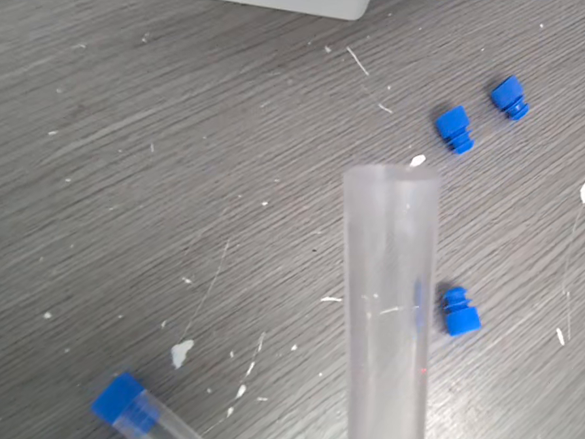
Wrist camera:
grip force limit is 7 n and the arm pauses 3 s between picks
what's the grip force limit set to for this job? 7 n
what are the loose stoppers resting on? they're resting on the dark, scratched wood-grain surface.
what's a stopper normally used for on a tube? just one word sealing
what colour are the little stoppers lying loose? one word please blue
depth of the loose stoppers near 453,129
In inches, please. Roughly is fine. 9 in.
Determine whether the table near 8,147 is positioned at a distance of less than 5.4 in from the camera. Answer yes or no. No.
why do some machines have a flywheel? a flywheel stores spinning energy so the machine runs more smoothly.
